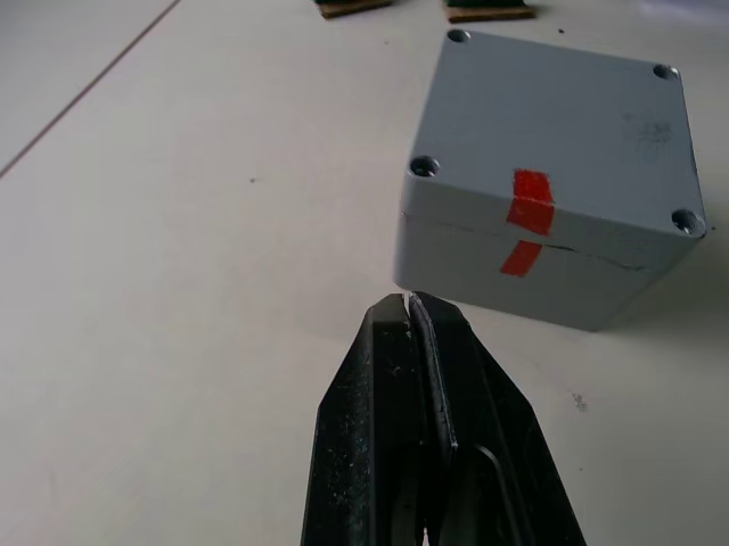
How much farther the surface at 124,77 is than the lid near 559,126 from the camera: 10 cm.
Looking at the surface at 139,69 and the surface at 450,47, what sits nearer the lens is the surface at 450,47.
The camera sees the surface at 100,75 at a depth of 23 cm.
The camera is separated from the surface at 467,22 by 25 cm.
The camera is separated from the surface at 572,356 by 15 cm.
The picture puts the surface at 519,341 at a depth of 16 cm.
